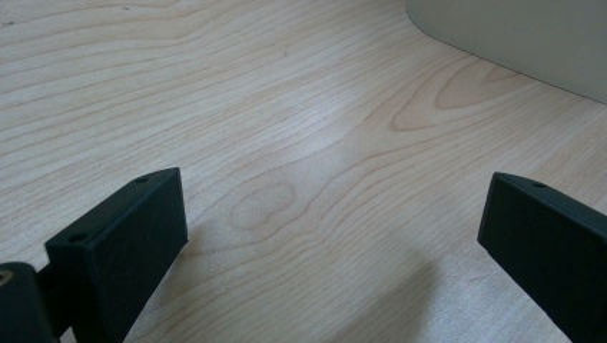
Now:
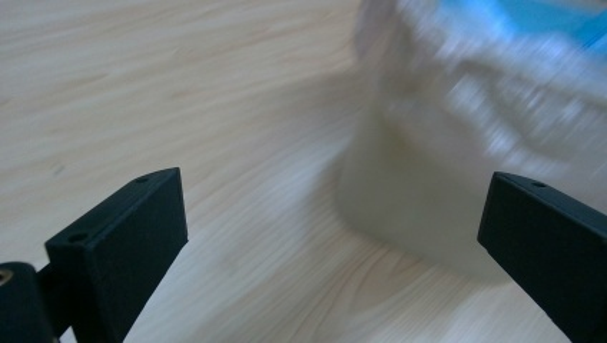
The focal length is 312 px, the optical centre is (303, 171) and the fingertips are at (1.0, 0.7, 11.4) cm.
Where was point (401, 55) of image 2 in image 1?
out of view
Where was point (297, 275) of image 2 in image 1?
[365, 66]
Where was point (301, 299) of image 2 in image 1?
[371, 89]
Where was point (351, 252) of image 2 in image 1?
[431, 55]
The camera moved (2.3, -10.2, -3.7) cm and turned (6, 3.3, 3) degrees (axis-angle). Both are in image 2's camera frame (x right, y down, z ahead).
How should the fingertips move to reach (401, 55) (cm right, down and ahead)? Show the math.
In image 1: out of view, so can't triangulate
Estimated depth ≈ 13.9 cm
Right of the camera = (x - centre x) · depth / focal length = (401 - 303) · 13.9 / 312 = 4.4 cm
Down from the camera = (y - centre y) · depth / focal length = (55 - 171) · 13.9 / 312 = -5.2 cm
Offset = (right, down, depth) - fingertips = (4.4, -5.2, 13.9) - (1.0, 0.7, 11.4) = (3.4, -5.9, 2.5) cm
Between the fingers? no
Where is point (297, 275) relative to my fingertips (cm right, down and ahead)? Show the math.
In image 1: (365, 66)
Lens distortion: small
Without the rotation = (365, 66) rotated by (-6, -3.3, -3) degrees = (340, 100)
Parallax in y = 100 - 275 = -175 px
Pixels from centre = 100 - 171 = -71 px
Depth = (focal length · move down - pixels from centre · move ahead) / parallax = (312 · (-10.2) - (-71) · (-3.7)) / (-175) = (-3182.4 - 262.7) / (-175) = -3445.1 / (-175) = 19.7 cm
Right of the camera = (x - centre x) · depth / focal length = (297 - 303) · 19.7 / 312 = -0.4 cm
Down from the camera = (y - centre y) · depth / focal length = (275 - 171) · 19.7 / 312 = 6.6 cm
Offset = (right, down, depth) - fingertips = (-0.4, 6.6, 19.7) - (1.0, 0.7, 11.4) = (-1.4, 5.9, 8.3) cm
Between the fingers? no
